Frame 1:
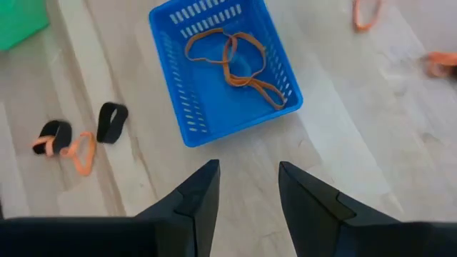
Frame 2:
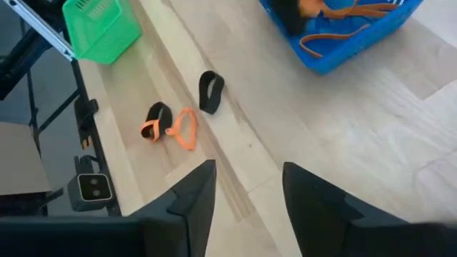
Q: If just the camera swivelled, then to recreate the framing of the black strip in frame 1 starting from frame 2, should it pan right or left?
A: right
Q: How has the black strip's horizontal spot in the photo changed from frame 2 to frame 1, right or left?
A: left
